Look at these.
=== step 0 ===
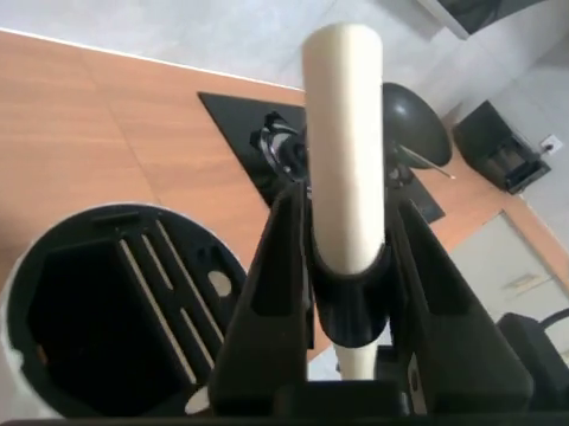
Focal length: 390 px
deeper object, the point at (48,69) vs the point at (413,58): The point at (413,58).
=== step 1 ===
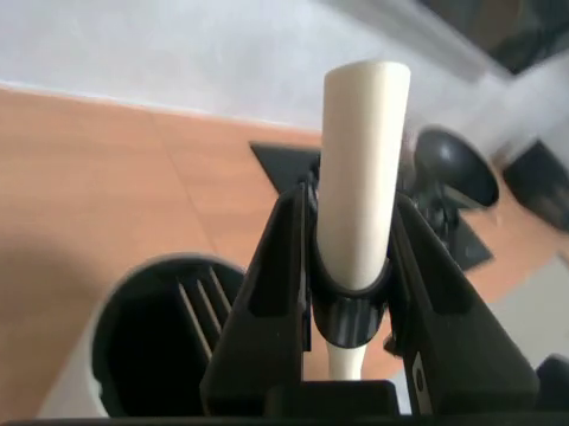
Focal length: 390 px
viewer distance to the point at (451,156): 99.4 centimeters.
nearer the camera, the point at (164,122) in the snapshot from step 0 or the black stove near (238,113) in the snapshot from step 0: The point at (164,122) in the snapshot from step 0.
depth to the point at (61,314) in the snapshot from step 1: 39.4 centimeters.
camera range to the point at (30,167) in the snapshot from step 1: 47.7 centimeters.
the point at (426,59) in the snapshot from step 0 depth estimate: 111.6 centimeters.
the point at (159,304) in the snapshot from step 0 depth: 20.9 centimeters.
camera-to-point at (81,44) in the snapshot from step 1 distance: 57.0 centimeters.
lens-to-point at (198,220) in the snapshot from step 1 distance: 57.4 centimeters.
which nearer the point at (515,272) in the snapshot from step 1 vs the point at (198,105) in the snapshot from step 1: The point at (198,105) in the snapshot from step 1.
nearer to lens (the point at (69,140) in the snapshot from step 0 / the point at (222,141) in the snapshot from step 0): The point at (69,140) in the snapshot from step 0.
